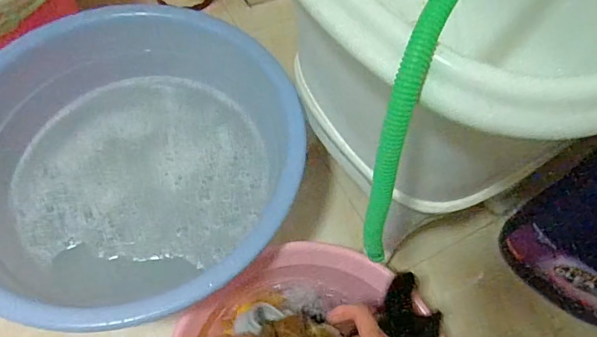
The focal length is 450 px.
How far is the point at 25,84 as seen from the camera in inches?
27.73

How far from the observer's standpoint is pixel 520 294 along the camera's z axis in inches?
30.86

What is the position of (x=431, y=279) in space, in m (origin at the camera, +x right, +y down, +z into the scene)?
(0.225, 0.188, 0.780)

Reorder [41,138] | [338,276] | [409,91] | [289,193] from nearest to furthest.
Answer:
1. [409,91]
2. [289,193]
3. [338,276]
4. [41,138]

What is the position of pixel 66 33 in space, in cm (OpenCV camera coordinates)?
(-38.5, -22.4, 72.8)

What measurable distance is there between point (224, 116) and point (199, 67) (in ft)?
0.336

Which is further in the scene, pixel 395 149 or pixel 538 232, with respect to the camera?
pixel 538 232

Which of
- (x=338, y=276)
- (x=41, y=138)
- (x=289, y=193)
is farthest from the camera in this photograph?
(x=41, y=138)

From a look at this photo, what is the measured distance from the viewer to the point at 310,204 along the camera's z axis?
2.533 feet

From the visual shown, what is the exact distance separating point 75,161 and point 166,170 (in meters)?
0.151

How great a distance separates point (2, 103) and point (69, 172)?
0.142 meters

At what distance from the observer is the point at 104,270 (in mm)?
646

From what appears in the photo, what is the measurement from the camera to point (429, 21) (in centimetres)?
30.3

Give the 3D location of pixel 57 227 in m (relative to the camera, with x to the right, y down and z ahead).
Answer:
(-0.366, 0.089, 0.674)

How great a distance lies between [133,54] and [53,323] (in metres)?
0.488

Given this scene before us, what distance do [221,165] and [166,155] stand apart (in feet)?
0.308

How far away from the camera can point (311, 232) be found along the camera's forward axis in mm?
772

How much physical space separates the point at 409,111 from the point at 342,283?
16.18 inches

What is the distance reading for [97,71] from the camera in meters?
0.783

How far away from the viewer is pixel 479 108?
317mm

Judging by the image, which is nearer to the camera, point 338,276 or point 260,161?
point 338,276

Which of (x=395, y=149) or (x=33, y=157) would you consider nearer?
(x=395, y=149)

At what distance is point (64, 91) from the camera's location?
2.497 feet
